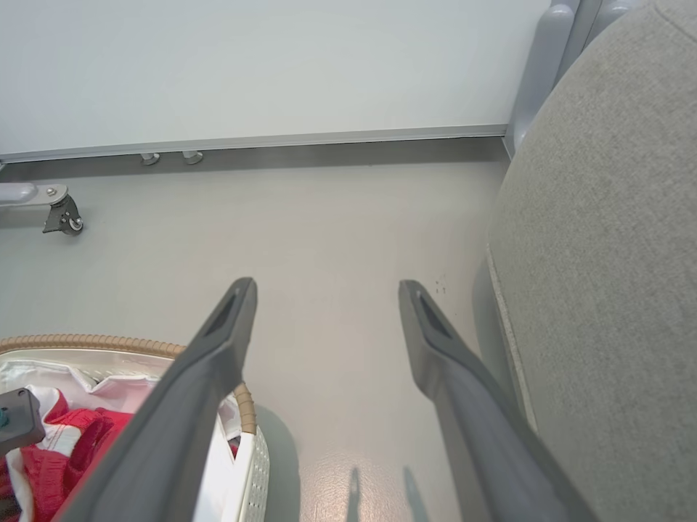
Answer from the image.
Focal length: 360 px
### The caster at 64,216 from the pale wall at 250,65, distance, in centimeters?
around 39.2 centimeters

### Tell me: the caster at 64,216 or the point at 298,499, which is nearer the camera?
the point at 298,499

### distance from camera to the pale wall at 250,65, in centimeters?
around 49.0 centimeters

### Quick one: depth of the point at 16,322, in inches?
around 18.7 inches

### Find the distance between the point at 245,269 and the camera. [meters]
around 0.512 meters

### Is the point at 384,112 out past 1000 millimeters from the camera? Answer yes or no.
no

